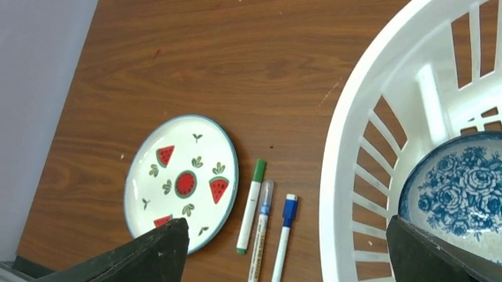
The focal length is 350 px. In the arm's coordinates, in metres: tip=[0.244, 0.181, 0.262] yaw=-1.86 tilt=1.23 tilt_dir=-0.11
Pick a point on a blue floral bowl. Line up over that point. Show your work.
Blue floral bowl: at (487, 191)
Where the gripper would land: (356, 251)
Offset right in the picture: about 0.091 m
Offset up in the picture: about 0.050 m
Picture right, in the arm's axes = (cos(yaw), sin(yaw)) = (cos(-1.86), sin(-1.86)) = (-0.285, -0.958)
Picture up, in the arm's axes = (-sin(yaw), cos(yaw)) = (0.958, -0.285)
Move = offset right * picture right + offset up * picture up = 0.091 * (-0.285, -0.958) + 0.050 * (0.958, -0.285) = (0.022, -0.101) m
Target = tip + move = (0.244, 0.181) + (0.022, -0.101) = (0.266, 0.080) m
Length of the move = sqrt(0.022^2 + (-0.101)^2) = 0.103 m
Lined up already (within 0.02 m)? 0.103 >= 0.02, so no
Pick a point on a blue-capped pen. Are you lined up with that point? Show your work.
Blue-capped pen: at (291, 204)
Where the gripper would land: (356, 251)
Offset right in the picture: about -0.111 m
Offset up in the picture: about 0.074 m
Picture right, in the arm's axes = (cos(yaw), sin(yaw)) = (cos(-1.86), sin(-1.86)) = (-0.285, -0.958)
Picture up, in the arm's axes = (-sin(yaw), cos(yaw)) = (0.958, -0.285)
Move = offset right * picture right + offset up * picture up = -0.111 * (-0.285, -0.958) + 0.074 * (0.958, -0.285) = (0.103, 0.085) m
Target = tip + move = (0.244, 0.181) + (0.103, 0.085) = (0.347, 0.266) m
Length of the move = sqrt(0.103^2 + 0.085^2) = 0.134 m
Lined up (within 0.02 m)? 0.134 >= 0.02, so no
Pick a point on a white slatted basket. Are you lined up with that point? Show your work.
White slatted basket: at (407, 86)
Where the gripper would land: (356, 251)
Offset right in the picture: about 0.044 m
Offset up in the picture: about 0.134 m
Picture right, in the arm's axes = (cos(yaw), sin(yaw)) = (cos(-1.86), sin(-1.86)) = (-0.285, -0.958)
Picture up, in the arm's axes = (-sin(yaw), cos(yaw)) = (0.958, -0.285)
Move = offset right * picture right + offset up * picture up = 0.044 * (-0.285, -0.958) + 0.134 * (0.958, -0.285) = (0.116, -0.080) m
Target = tip + move = (0.244, 0.181) + (0.116, -0.080) = (0.360, 0.101) m
Length of the move = sqrt(0.116^2 + (-0.080)^2) = 0.141 m
Lined up (within 0.02 m)? 0.141 >= 0.02, so no
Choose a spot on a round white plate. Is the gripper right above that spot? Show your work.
Round white plate: at (183, 174)
Where the gripper would land: (356, 251)
Offset right in the picture: about -0.284 m
Offset up in the picture: about 0.137 m
Picture right, in the arm's axes = (cos(yaw), sin(yaw)) = (cos(-1.86), sin(-1.86)) = (-0.285, -0.958)
Picture up, in the arm's axes = (-sin(yaw), cos(yaw)) = (0.958, -0.285)
Move = offset right * picture right + offset up * picture up = -0.284 * (-0.285, -0.958) + 0.137 * (0.958, -0.285) = (0.212, 0.233) m
Target = tip + move = (0.244, 0.181) + (0.212, 0.233) = (0.456, 0.414) m
Length of the move = sqrt(0.212^2 + 0.233^2) = 0.315 m
Lined up (within 0.02 m)? 0.315 >= 0.02, so no
